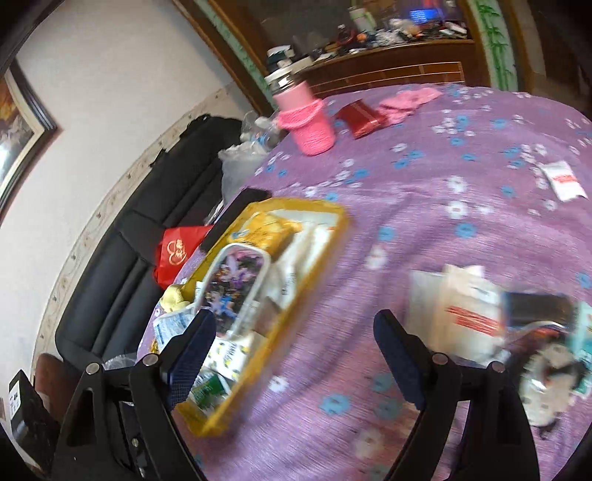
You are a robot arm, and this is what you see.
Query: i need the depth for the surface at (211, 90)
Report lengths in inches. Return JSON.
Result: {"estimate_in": 51.6}
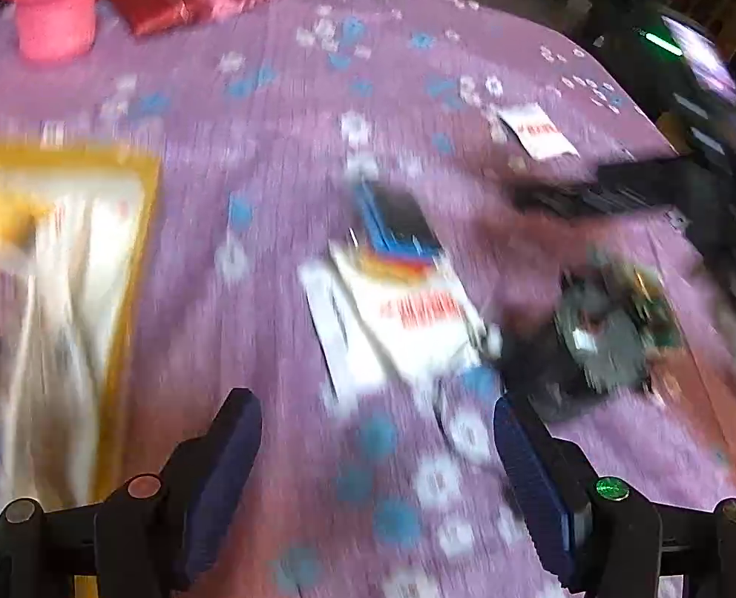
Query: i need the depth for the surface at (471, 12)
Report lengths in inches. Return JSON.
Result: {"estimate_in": 22.2}
